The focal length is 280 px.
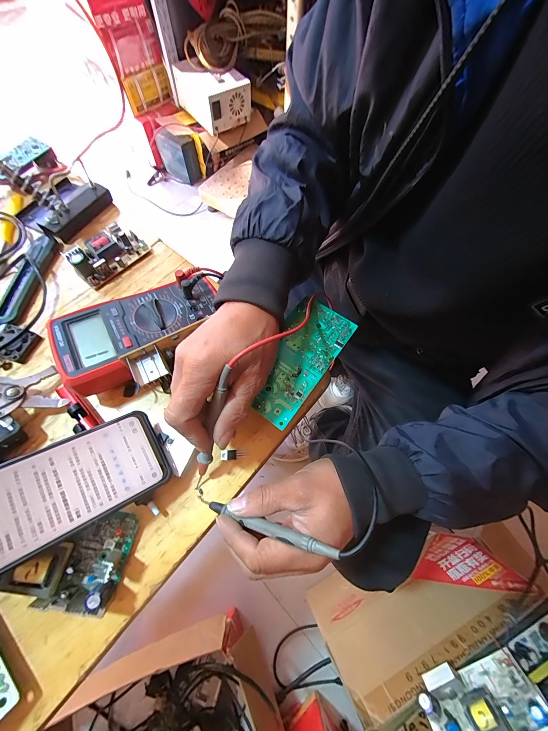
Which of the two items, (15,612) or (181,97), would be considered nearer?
(15,612)

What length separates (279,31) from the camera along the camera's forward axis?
3.637ft

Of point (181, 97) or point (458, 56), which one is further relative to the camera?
point (181, 97)

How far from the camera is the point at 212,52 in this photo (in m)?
1.040

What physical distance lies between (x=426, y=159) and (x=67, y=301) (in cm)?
43.1

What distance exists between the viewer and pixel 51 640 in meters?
0.233

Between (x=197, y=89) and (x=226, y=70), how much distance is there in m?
0.133

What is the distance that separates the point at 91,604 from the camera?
0.218m

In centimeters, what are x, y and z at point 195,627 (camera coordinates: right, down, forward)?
(-16.1, 53.3, 56.8)

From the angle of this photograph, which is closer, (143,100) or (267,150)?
(267,150)

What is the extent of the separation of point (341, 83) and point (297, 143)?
5.7 centimetres

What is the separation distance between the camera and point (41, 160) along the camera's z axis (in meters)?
0.459

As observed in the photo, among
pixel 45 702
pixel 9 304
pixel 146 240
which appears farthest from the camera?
pixel 146 240

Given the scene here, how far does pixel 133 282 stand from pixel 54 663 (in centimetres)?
39.4

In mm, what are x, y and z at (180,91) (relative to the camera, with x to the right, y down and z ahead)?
(-395, -1155, 1175)

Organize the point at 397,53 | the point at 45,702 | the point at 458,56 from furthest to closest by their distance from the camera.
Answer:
the point at 45,702
the point at 397,53
the point at 458,56

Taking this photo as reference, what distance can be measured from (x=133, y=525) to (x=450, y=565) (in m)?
0.515

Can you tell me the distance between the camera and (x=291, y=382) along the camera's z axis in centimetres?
28.7

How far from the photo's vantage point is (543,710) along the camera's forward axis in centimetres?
29.5

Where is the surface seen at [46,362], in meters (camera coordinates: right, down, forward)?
(-0.274, -0.003, 0.336)

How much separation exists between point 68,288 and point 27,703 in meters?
0.414

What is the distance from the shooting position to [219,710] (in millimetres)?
555

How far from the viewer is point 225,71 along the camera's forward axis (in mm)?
1067
